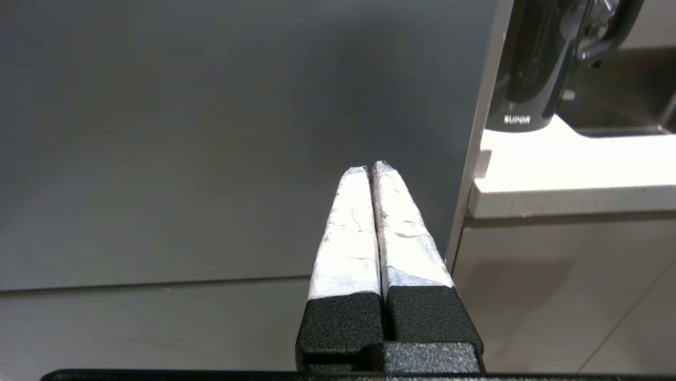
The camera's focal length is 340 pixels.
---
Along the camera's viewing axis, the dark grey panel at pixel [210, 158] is 274 mm out.
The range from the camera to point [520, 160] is 428 mm.
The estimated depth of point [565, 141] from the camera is 457 mm.
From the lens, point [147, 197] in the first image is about 298 mm away.
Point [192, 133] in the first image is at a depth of 259 mm.
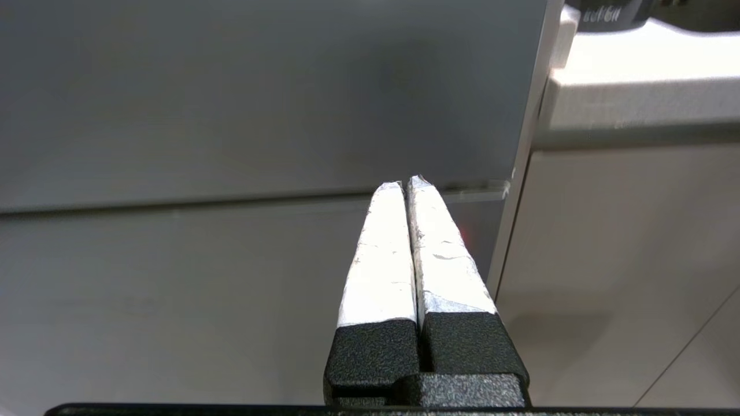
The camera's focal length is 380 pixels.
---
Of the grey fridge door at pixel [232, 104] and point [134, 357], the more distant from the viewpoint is point [134, 357].
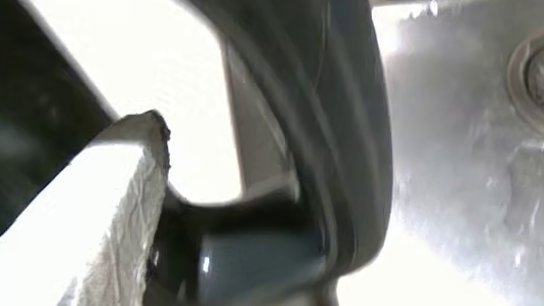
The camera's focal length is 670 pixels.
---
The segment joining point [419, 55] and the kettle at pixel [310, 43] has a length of 481 mm.
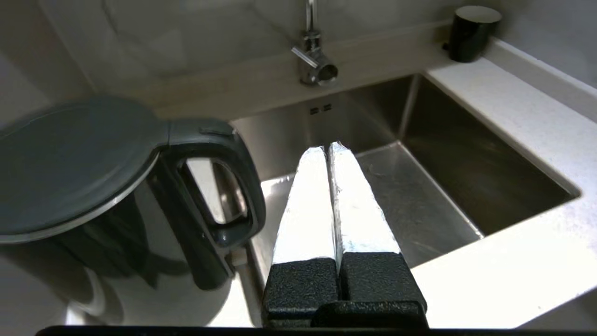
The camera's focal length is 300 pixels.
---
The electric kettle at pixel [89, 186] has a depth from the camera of 179 mm.
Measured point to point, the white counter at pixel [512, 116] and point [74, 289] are 687 mm apart.
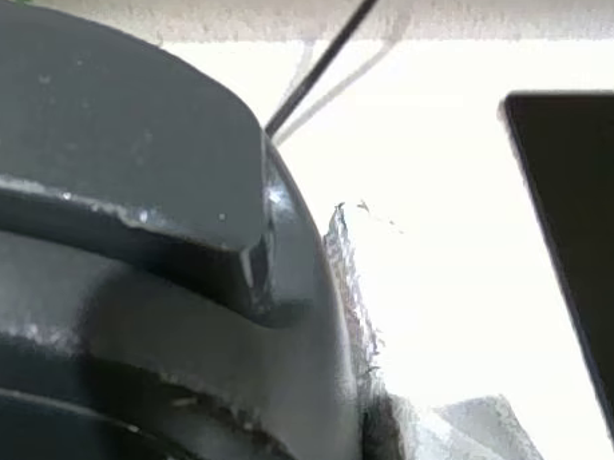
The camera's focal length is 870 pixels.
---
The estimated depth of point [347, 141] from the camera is 549 mm.
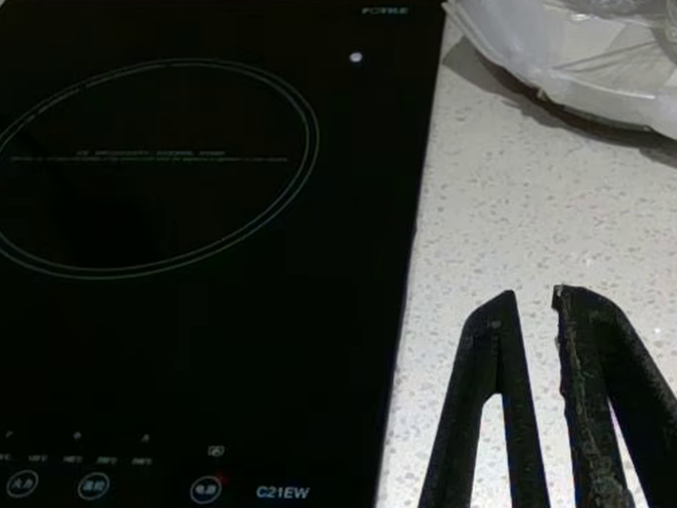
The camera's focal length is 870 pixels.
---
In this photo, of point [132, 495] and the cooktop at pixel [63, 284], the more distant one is the cooktop at pixel [63, 284].
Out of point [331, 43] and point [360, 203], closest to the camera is point [360, 203].
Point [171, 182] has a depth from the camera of 506 mm.
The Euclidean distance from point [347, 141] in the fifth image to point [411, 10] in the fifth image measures 110 mm.
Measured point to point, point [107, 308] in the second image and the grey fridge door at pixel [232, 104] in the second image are 265 mm apart.
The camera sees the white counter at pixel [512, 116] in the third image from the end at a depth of 561 mm.
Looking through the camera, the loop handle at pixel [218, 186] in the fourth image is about 496 mm away.
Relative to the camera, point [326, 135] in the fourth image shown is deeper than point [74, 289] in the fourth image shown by 508 mm.
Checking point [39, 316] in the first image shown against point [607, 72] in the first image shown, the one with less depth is point [39, 316] in the first image shown.
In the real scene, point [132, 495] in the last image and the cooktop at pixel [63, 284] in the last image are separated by 136 mm, point to point.
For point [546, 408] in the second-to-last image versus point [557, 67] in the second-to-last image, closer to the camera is point [546, 408] in the second-to-last image.
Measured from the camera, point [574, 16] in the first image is 392 mm away.
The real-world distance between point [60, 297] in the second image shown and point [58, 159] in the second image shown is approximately 164 mm.
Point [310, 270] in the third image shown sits 160 mm from the camera.
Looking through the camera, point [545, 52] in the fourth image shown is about 598 mm away.
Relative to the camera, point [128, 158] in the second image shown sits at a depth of 263 mm.
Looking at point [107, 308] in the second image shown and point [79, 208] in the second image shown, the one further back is point [107, 308] in the second image shown.
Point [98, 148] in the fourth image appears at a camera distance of 199 mm.
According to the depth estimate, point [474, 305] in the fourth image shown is 343 mm from the camera.
